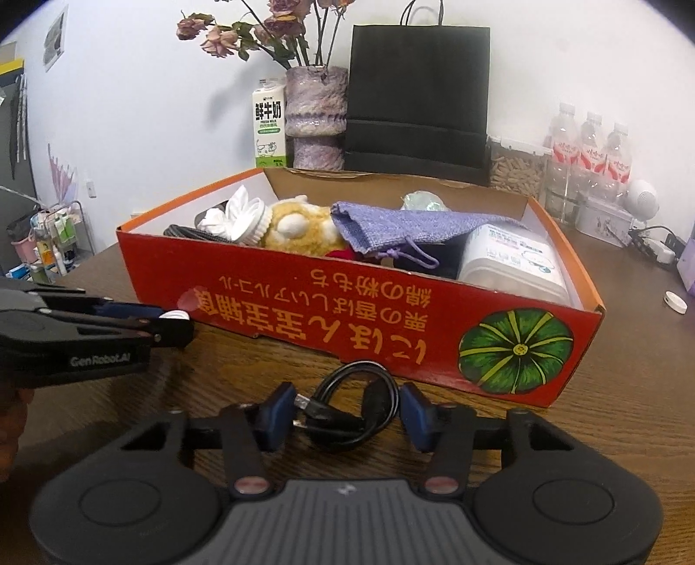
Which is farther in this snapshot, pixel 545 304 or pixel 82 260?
pixel 82 260

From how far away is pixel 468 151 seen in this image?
1.538ft

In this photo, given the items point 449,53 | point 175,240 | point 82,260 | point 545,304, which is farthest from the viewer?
point 82,260

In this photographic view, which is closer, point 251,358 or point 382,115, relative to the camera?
point 251,358

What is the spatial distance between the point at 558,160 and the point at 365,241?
1.595 feet

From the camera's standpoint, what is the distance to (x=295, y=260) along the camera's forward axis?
0.512ft

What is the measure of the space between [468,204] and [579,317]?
0.758 feet

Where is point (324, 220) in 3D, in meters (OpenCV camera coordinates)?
(-0.020, -0.078, 0.262)

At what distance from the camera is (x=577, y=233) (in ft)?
1.412

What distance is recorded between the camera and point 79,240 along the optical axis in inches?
52.55

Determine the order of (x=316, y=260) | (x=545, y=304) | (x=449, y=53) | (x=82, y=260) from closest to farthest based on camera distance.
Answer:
(x=545, y=304) < (x=316, y=260) < (x=449, y=53) < (x=82, y=260)

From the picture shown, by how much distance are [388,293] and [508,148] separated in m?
0.464

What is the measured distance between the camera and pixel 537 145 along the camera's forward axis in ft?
1.631

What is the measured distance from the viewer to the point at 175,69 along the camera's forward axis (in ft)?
2.187

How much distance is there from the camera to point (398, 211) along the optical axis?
214 mm

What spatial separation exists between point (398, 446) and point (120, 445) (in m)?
0.122

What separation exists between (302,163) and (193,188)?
0.502 metres

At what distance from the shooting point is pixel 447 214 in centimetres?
21.2

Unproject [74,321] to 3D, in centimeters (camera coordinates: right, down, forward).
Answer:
(-12.4, 0.3, 10.7)

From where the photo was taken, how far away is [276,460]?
140 millimetres

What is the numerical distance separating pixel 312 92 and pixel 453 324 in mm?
559

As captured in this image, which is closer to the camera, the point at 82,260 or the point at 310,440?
the point at 310,440

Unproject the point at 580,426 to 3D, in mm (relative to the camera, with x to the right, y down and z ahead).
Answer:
(138, 67, 147)
